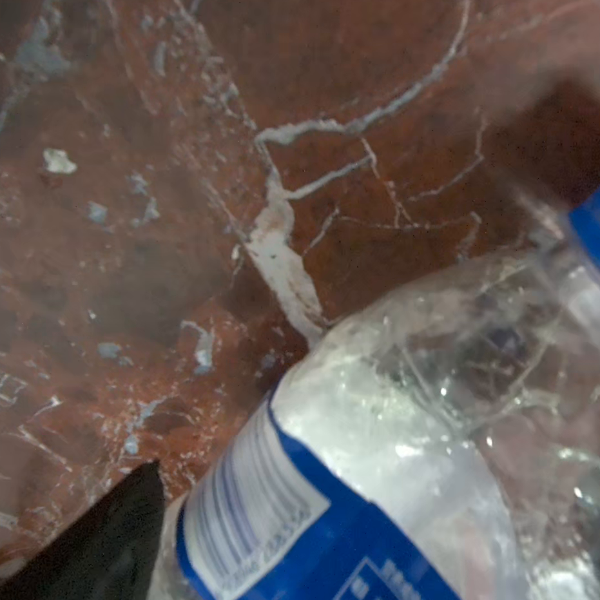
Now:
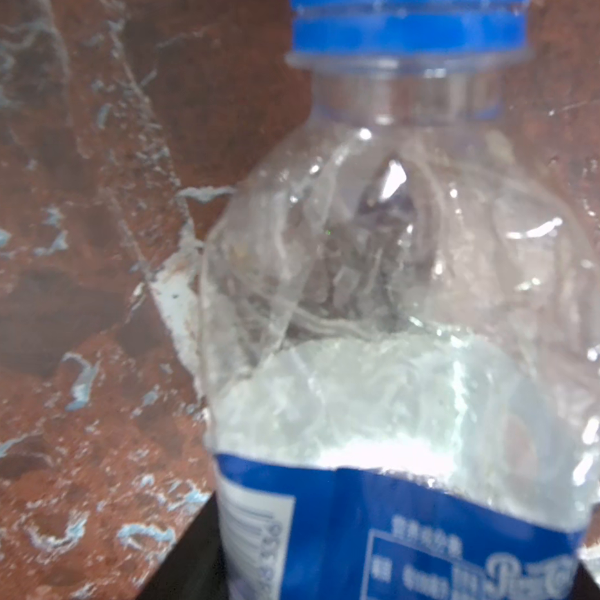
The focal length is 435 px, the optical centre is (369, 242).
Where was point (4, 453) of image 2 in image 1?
[151, 412]
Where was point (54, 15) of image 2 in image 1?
out of view
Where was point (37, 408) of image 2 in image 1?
[169, 373]
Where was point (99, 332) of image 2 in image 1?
[208, 298]
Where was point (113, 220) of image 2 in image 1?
[195, 180]
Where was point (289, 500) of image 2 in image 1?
moved
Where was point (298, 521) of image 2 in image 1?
moved
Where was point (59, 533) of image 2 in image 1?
hidden
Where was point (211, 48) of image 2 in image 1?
out of view
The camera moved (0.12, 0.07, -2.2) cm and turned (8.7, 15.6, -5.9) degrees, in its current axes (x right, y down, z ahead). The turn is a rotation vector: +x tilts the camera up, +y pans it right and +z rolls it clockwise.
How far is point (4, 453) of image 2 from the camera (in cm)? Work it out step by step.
In image 1: (151, 412)
Lens distortion: small, but non-square pixels can throw off triangulation
Depth ≈ 11.5 cm
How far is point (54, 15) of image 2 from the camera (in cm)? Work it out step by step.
In image 1: out of view, so can't triangulate
Depth ≈ 8.4 cm
